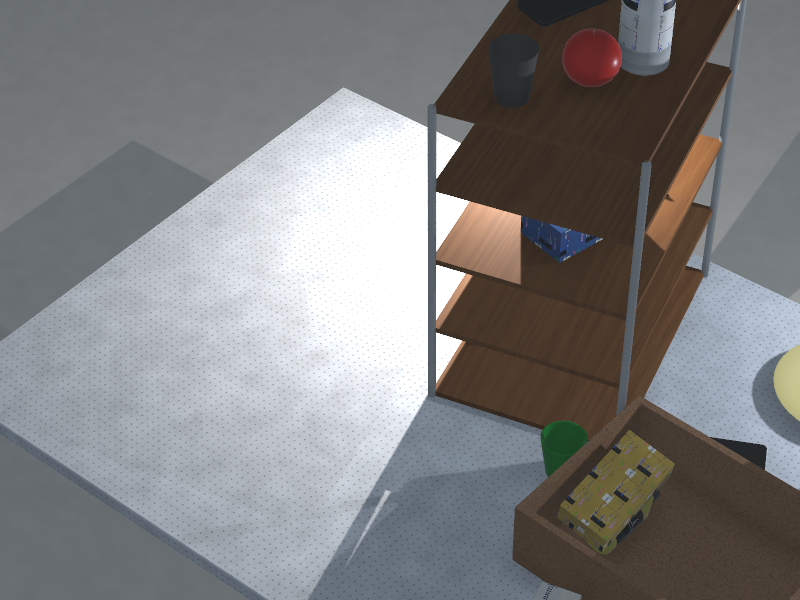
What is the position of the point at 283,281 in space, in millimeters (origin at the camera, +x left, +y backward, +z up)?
(203, -3169, 32)

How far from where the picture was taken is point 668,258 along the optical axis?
2971mm

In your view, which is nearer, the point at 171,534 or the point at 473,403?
the point at 171,534

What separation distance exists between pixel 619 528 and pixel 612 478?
0.249ft

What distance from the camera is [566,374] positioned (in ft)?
9.781

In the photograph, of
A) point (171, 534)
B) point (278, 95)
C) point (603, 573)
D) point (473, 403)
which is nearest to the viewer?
point (603, 573)

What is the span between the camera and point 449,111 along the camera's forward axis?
100.68 inches

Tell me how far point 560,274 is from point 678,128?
28.7 centimetres

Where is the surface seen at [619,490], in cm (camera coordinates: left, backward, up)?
(-32.3, -267.7, -28.0)

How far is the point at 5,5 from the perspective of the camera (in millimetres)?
5294

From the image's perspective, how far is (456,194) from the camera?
2.654 m

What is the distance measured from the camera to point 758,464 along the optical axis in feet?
9.304

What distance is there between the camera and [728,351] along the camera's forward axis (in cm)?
303.0

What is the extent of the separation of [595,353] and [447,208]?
594 millimetres

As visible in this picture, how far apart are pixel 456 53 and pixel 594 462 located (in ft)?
8.299

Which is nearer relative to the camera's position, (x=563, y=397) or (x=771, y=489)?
(x=771, y=489)

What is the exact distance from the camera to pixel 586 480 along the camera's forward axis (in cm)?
268.3

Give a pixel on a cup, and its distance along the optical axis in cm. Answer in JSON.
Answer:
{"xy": [512, 68], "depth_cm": 250.4}
